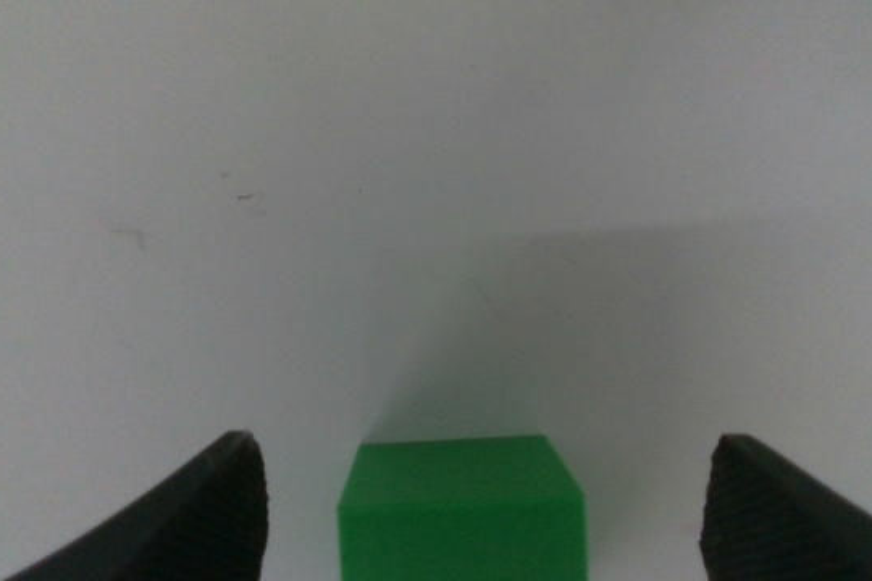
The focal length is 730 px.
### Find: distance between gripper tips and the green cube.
0.040 m

